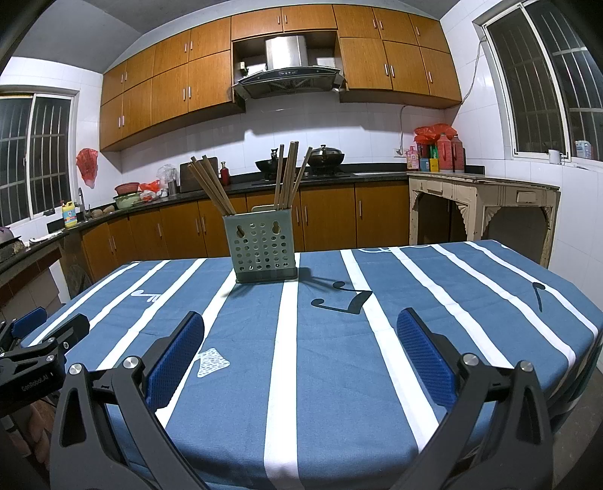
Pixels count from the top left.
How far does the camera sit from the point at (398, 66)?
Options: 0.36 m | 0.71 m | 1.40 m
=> 1.40 m
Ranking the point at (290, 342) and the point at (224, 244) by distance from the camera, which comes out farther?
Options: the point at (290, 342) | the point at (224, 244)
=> the point at (224, 244)
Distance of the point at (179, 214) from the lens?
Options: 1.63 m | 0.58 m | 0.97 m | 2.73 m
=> 1.63 m
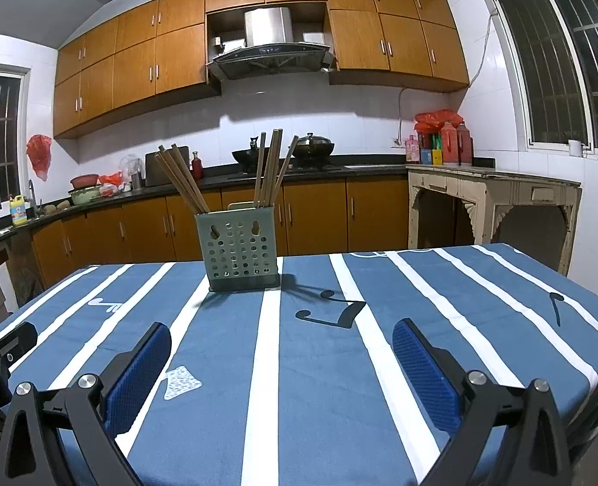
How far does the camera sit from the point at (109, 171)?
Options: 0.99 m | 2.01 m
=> 2.01 m
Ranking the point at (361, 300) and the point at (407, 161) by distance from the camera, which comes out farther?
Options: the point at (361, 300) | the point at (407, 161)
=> the point at (407, 161)
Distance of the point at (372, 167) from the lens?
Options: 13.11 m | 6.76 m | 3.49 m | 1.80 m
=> 1.80 m
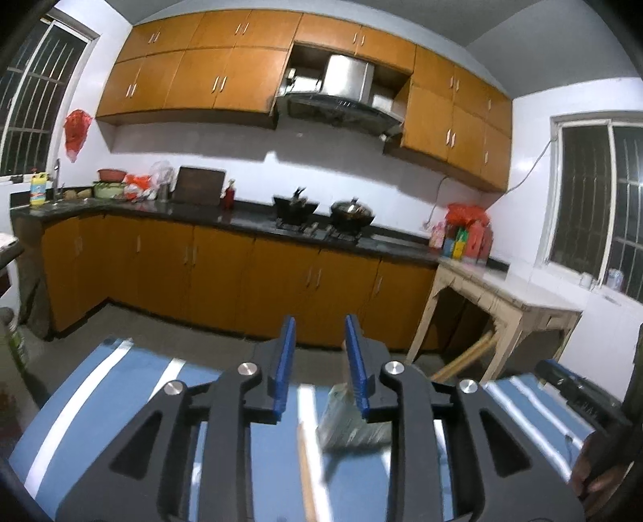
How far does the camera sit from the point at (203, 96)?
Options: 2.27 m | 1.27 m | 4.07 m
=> 1.27 m
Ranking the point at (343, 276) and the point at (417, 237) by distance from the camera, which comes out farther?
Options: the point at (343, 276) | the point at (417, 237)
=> the point at (417, 237)
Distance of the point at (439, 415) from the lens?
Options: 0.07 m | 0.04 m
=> 0.07 m
